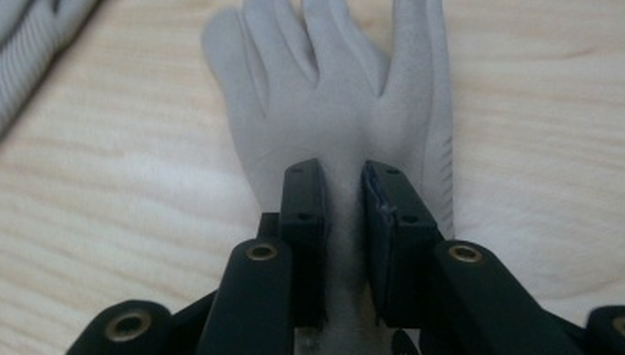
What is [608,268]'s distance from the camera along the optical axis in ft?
0.41

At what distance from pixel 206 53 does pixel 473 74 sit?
0.12 meters

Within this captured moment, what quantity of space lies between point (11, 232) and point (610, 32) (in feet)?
0.87

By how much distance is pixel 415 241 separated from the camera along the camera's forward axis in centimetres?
7.5

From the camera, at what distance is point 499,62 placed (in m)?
0.17

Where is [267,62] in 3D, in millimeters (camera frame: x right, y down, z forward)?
(-19, -48, 159)

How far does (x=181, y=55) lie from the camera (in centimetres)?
17.8

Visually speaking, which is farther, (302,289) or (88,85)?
(88,85)

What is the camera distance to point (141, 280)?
0.420 ft

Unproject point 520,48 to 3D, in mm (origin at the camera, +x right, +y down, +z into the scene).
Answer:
(94, -58, 173)

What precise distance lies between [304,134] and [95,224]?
84 mm

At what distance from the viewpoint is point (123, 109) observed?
0.16 metres

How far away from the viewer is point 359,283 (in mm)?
91

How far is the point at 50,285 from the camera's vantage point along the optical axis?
0.13 meters

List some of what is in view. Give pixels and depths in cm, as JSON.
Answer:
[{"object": "beige glove", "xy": [325, 90], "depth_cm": 14.4}, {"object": "tabletop", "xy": [562, 99], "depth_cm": 15.8}]

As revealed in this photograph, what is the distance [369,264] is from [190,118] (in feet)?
0.34

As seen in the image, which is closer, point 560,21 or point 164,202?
point 164,202

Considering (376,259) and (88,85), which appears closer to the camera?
(376,259)
